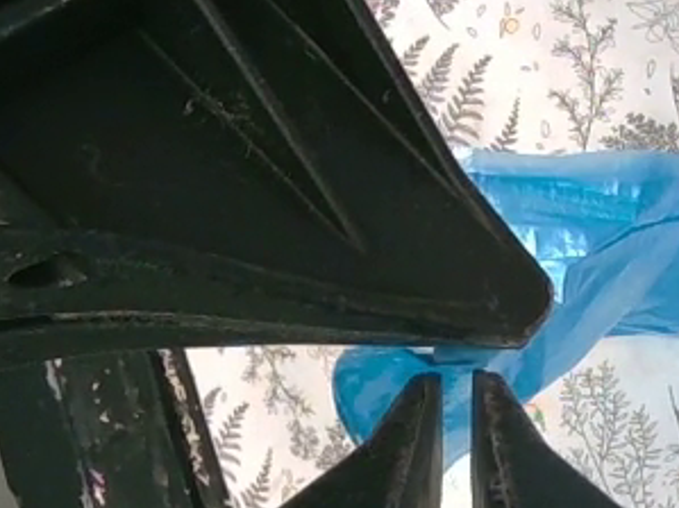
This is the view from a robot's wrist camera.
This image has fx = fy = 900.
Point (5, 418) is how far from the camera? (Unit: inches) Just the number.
22.8

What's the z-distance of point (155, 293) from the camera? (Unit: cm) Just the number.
11.7

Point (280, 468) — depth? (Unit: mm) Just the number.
491

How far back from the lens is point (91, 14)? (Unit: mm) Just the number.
117

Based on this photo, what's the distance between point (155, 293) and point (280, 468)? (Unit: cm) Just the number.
39.1

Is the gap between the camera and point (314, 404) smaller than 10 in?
no

